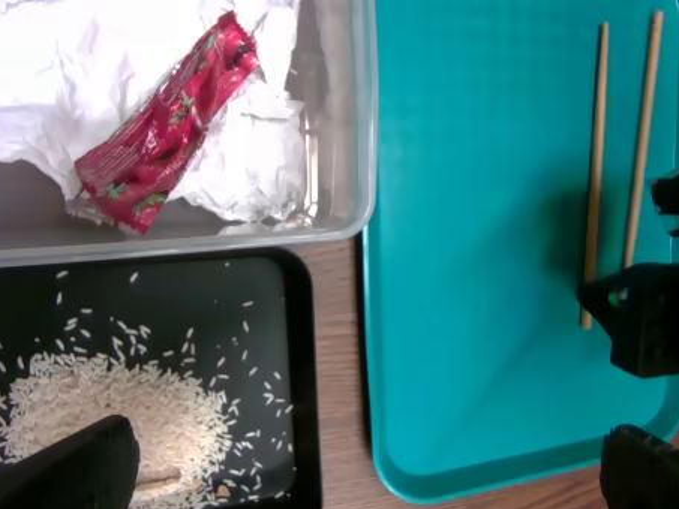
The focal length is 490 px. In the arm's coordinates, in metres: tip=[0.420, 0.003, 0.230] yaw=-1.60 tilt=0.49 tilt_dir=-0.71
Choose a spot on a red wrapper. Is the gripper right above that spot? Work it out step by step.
Red wrapper: at (168, 127)
Spot straight below the gripper: (255, 294)
Offset right in the image: about -0.048 m
Offset up in the image: about 0.095 m
Image right, in the arm's axes = (cos(yaw), sin(yaw)) = (cos(-1.60), sin(-1.60)) = (-0.029, -1.000)
Image up, in the arm's axes = (-sin(yaw), cos(yaw)) = (1.000, -0.029)
Move = offset right * image right + offset up * image up = -0.048 * (-0.029, -1.000) + 0.095 * (1.000, -0.029) = (0.096, 0.045) m
Target = tip + move = (0.420, 0.003) + (0.096, 0.045) = (0.516, 0.048) m
Distance to move = sqrt(0.096^2 + 0.045^2) = 0.106 m
Lined up (within 0.02 m)? 0.106 >= 0.02, so no
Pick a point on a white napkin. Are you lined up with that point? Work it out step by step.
White napkin: at (26, 90)
Spot straight below the gripper: (255, 294)
Offset right in the image: about -0.119 m
Offset up in the image: about 0.115 m
Image right, in the arm's axes = (cos(yaw), sin(yaw)) = (cos(-1.60), sin(-1.60)) = (-0.029, -1.000)
Image up, in the arm's axes = (-sin(yaw), cos(yaw)) = (1.000, -0.029)
Move = offset right * image right + offset up * image up = -0.119 * (-0.029, -1.000) + 0.115 * (1.000, -0.029) = (0.118, 0.116) m
Target = tip + move = (0.420, 0.003) + (0.118, 0.116) = (0.538, 0.119) m
Distance to move = sqrt(0.118^2 + 0.116^2) = 0.165 m
Lined up (within 0.02 m)? 0.165 >= 0.02, so no
